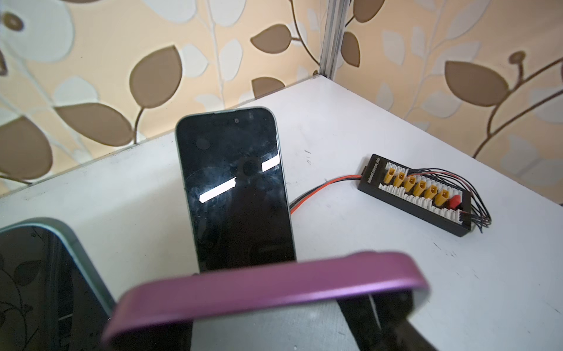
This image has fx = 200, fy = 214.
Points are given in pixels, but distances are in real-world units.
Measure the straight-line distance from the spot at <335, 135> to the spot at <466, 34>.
approximately 268 mm
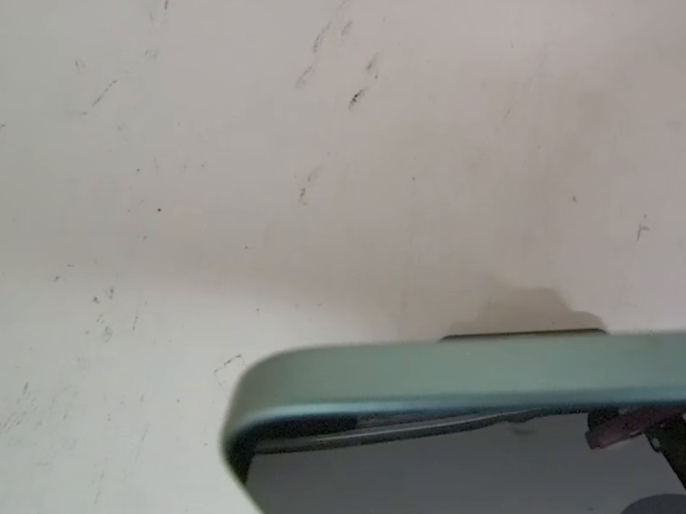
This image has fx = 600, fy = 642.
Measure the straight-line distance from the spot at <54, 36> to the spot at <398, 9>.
approximately 152 mm
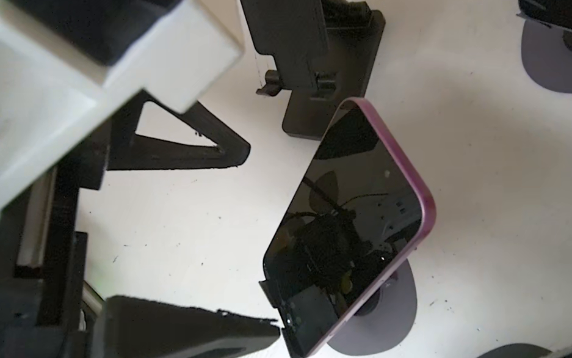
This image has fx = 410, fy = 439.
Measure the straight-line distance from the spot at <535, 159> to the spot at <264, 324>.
approximately 215 mm
